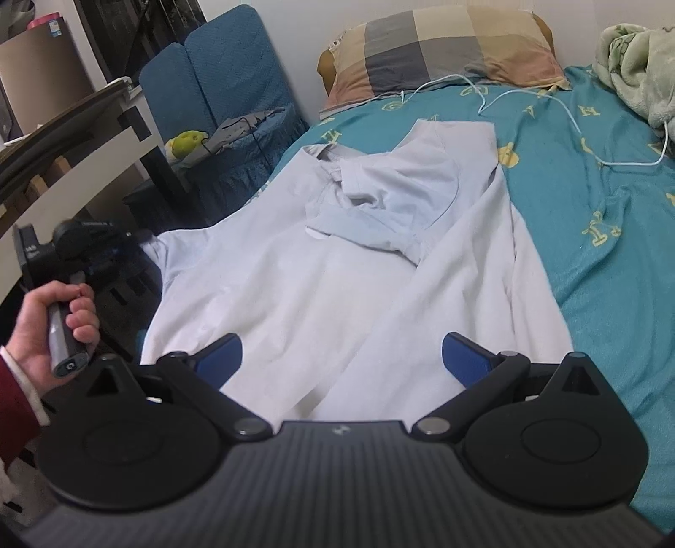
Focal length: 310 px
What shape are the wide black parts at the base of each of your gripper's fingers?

Round

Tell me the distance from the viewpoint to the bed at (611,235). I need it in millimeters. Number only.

207

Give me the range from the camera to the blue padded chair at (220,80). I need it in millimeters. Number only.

1122

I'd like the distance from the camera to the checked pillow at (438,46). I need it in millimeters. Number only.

724

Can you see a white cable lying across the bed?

Yes, near the far end.

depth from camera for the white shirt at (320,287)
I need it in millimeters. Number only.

297

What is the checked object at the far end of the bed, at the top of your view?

Pillow

